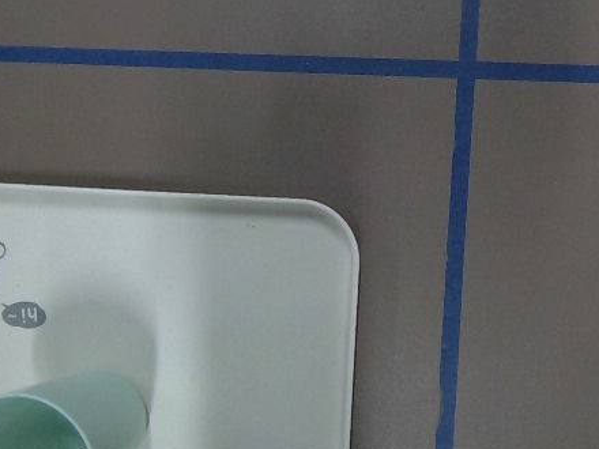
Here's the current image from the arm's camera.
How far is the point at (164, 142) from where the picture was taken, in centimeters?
38.4 cm

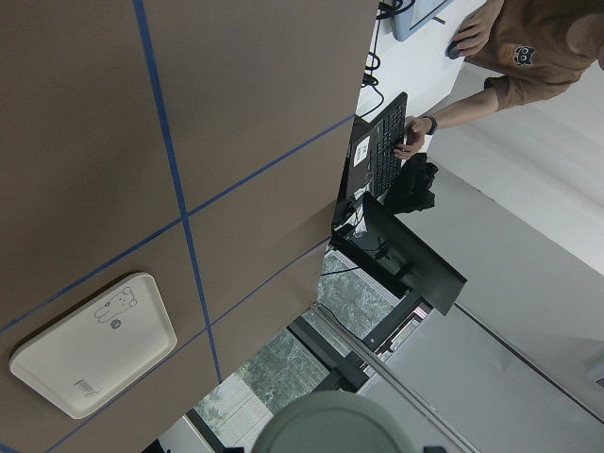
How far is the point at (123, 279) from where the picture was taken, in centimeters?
65.2 cm

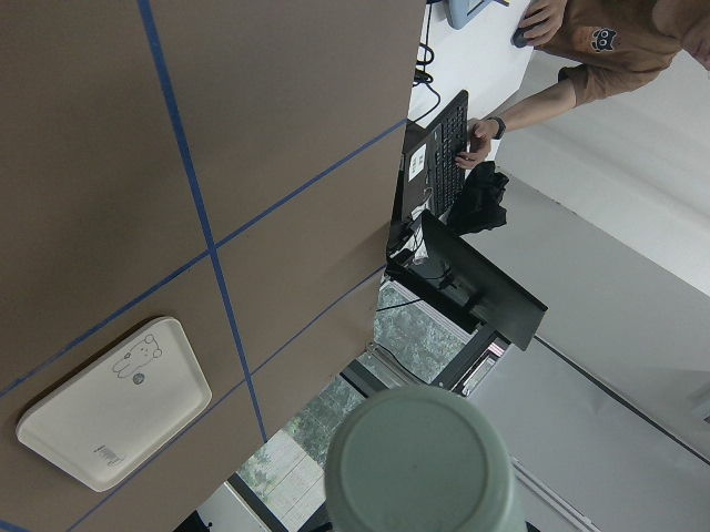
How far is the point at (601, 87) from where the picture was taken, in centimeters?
145.6 cm

